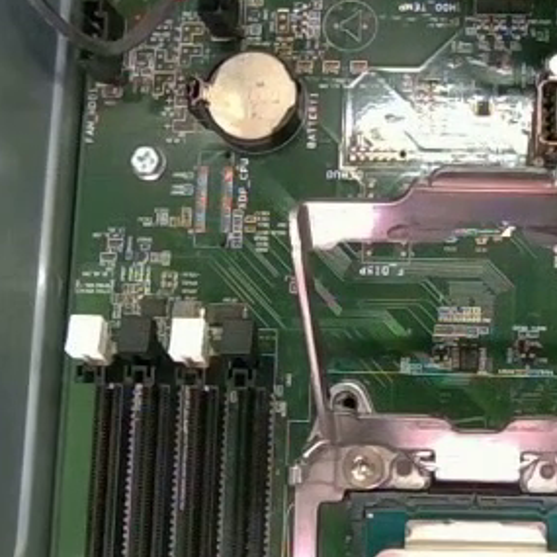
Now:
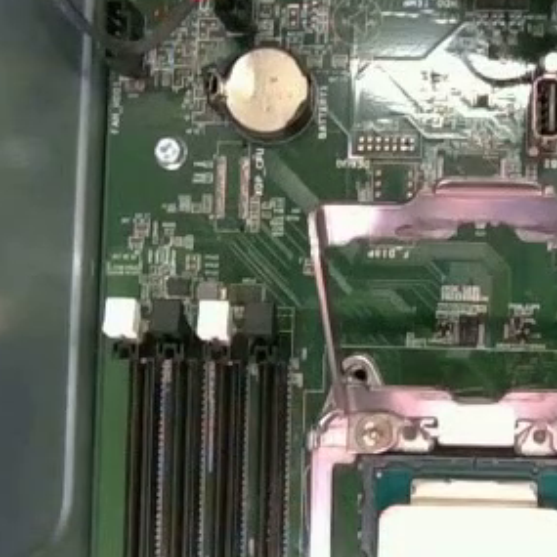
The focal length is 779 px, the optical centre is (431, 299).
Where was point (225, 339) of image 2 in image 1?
[200, 360]
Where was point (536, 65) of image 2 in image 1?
[540, 70]
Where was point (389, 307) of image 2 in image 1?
[382, 329]
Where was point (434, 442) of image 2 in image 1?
[431, 478]
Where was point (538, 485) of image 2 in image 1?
[547, 526]
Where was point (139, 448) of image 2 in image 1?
[104, 483]
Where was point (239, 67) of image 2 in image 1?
[223, 71]
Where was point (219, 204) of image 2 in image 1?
[199, 218]
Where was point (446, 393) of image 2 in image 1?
[444, 422]
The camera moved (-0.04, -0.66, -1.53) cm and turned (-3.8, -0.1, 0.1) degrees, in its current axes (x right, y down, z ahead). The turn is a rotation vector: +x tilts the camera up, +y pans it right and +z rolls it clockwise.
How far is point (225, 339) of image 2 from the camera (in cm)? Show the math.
In image 1: (200, 360)
Lens distortion: small
With the camera's turn undone = (200, 360) rotated by (3.8, 0.1, -0.1) degrees = (202, 309)
Parallax in y = 309 - 339 = -30 px
Pixels from centre = 309 - 299 = 10 px
Depth = (focal length * move down - pixels from centre * move ahead) / parallax = (779 * (-0.66) - 10 * (-1.53)) / (-30) = (-514.14 - (-15.3)) / (-30) = -498.84 / (-30) = 16.6 cm
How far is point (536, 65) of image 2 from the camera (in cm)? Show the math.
In image 1: (540, 70)
Lens distortion: small
With the camera's turn undone = (540, 70) rotated by (3.8, 0.1, -0.1) degrees = (543, 12)
Parallax in y = 12 - 65 = -53 px
Pixels from centre = 12 - 299 = -287 px
Depth = (focal length * move down - pixels from centre * move ahead) / parallax = (779 * (-0.66) - (-287) * (-1.53)) / (-53) = (-514.14 - 439.11) / (-53) = -953.25 / (-53) = 18.0 cm
